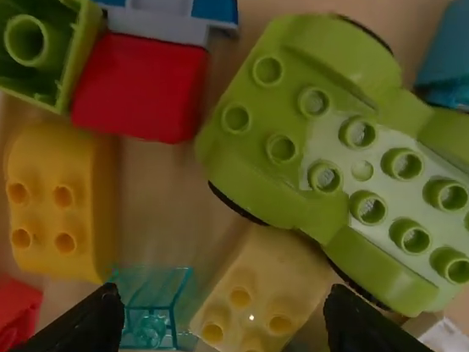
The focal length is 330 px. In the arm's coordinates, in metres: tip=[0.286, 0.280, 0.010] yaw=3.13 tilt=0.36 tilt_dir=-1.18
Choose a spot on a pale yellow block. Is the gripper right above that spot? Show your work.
Pale yellow block: pixel (247, 302)
Where the gripper would land: (230, 277)
Offset right in the picture ≈ 0.006 m
Offset up in the picture ≈ -0.009 m
Picture right, in the arm's axes = (cos(yaw), sin(yaw)) = (cos(3.13), sin(3.13)) = (-1.000, 0.012)
Picture up, in the arm's axes = (-sin(yaw), cos(yaw)) = (-0.012, -1.000)
Move = offset right * picture right + offset up * picture up = 0.006 * (-1.000, 0.012) + (-0.009) * (-0.012, -1.000) = (-0.006, 0.009) m
New position = tip + move = (0.286, 0.280) + (-0.006, 0.009) = (0.280, 0.289) m
Length of the move = sqrt((-0.006)^2 + 0.009^2) = 0.011 m
Lined up (within 0.02 m)? 0.011 < 0.02, so yes
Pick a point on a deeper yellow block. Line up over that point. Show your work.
Deeper yellow block: pixel (57, 201)
Where the gripper would land: (230, 277)
Offset right in the picture ≈ -0.058 m
Offset up in the picture ≈ 0.026 m
Picture right, in the arm's axes = (cos(yaw), sin(yaw)) = (cos(3.13), sin(3.13)) = (-1.000, 0.012)
Picture up, in the arm's axes = (-sin(yaw), cos(yaw)) = (-0.012, -1.000)
Move = offset right * picture right + offset up * picture up = -0.058 * (-1.000, 0.012) + 0.026 * (-0.012, -1.000) = (0.058, -0.027) m
New position = tip + move = (0.286, 0.280) + (0.058, -0.027) = (0.344, 0.253) m
Length of the move = sqrt(0.058^2 + (-0.027)^2) = 0.064 m
Lined up already (within 0.02 m)? 0.064 >= 0.02, so no
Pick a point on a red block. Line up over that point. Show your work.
Red block: pixel (140, 87)
Where the gripper would land: (230, 277)
Offset right in the picture ≈ -0.024 m
Offset up in the picture ≈ 0.062 m
Picture right, in the arm's axes = (cos(yaw), sin(yaw)) = (cos(3.13), sin(3.13)) = (-1.000, 0.012)
Picture up, in the arm's axes = (-sin(yaw), cos(yaw)) = (-0.012, -1.000)
Move = offset right * picture right + offset up * picture up = -0.024 * (-1.000, 0.012) + 0.062 * (-0.012, -1.000) = (0.023, -0.062) m
New position = tip + move = (0.286, 0.280) + (0.023, -0.062) = (0.309, 0.218) m
Length of the move = sqrt(0.023^2 + (-0.062)^2) = 0.066 m
Lined up already (within 0.02 m)? 0.066 >= 0.02, so no
